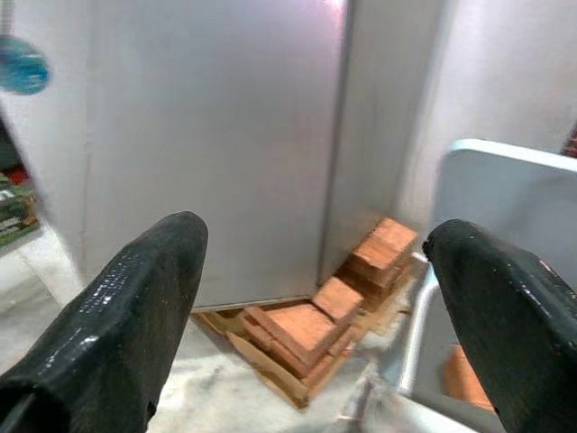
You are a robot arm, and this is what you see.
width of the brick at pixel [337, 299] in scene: 9 cm.
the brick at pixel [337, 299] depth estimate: 81 cm.
